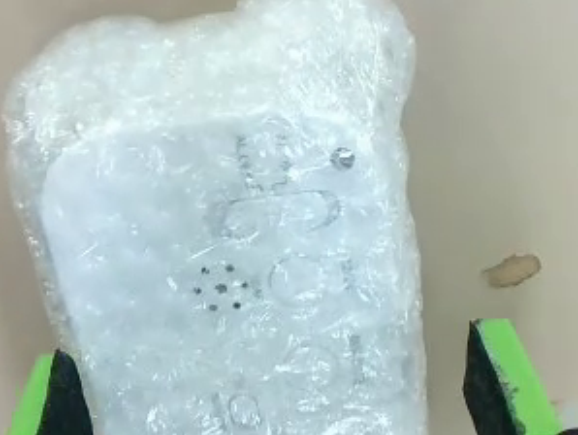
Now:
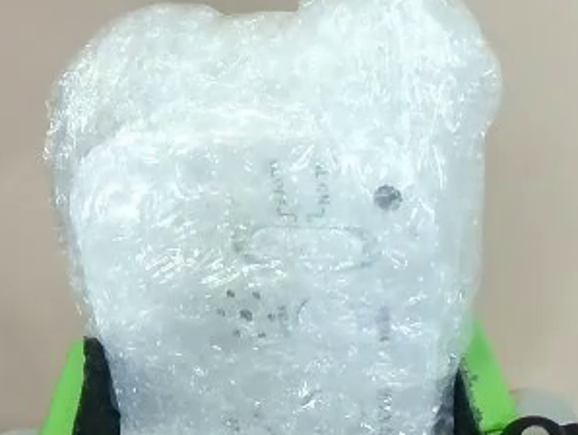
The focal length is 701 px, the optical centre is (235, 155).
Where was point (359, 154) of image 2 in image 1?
moved
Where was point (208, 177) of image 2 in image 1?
moved
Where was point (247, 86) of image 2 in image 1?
moved
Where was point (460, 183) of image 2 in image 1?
moved
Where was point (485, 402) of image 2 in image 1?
on the gripper
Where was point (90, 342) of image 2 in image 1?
on the gripper
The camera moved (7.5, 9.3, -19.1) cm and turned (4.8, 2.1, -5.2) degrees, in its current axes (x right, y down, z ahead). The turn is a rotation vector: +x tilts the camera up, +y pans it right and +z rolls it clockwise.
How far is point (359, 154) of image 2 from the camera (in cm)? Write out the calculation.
In image 1: it moved, so can't triangulate
Depth by eye ≈ 10.9 cm
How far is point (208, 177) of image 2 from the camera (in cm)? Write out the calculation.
In image 1: it moved, so can't triangulate
Depth by eye ≈ 11.6 cm
